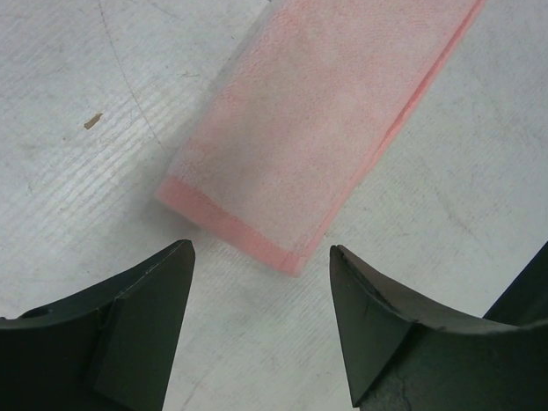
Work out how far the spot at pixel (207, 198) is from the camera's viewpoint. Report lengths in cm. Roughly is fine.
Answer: Around 23 centimeters.
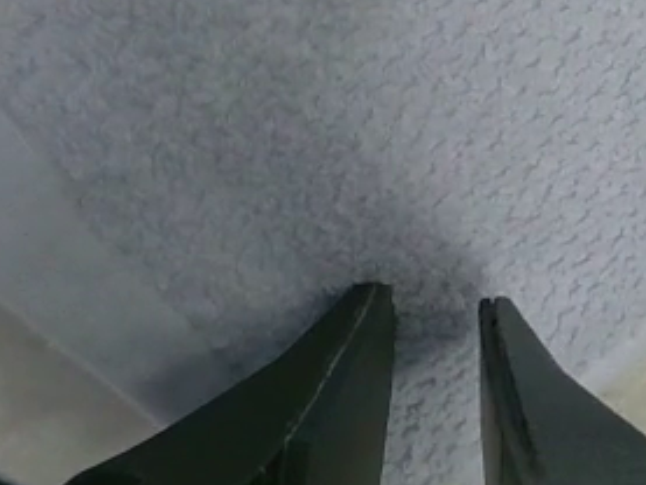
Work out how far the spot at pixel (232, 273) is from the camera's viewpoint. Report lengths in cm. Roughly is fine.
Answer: Around 14 centimeters.
